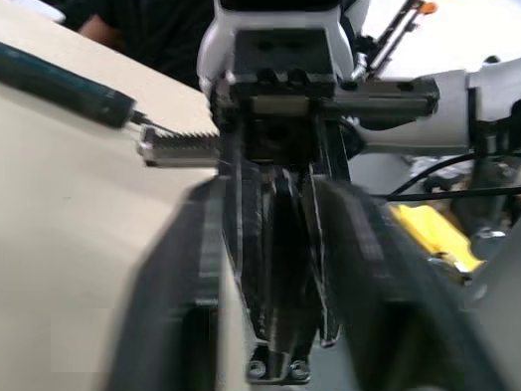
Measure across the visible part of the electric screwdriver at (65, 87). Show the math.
Actual span ~ 3.9 cm
Endpoints: (58, 105), (71, 73)
Span in pixels = sqrt((71 - 58)**2 + (105 - 73)**2) = 35 px
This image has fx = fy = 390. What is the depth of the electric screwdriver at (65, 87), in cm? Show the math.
Depth = focal length * actual span / span in pixels = 390 * 3.9 / 35 = 43.5 cm
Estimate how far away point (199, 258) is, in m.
0.07
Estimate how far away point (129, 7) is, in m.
0.90
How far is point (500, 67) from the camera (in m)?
0.28
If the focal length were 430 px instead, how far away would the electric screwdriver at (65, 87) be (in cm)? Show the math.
Depth = focal length * actual span / span in pixels = 430 * 3.9 / 35 = 47.9 cm
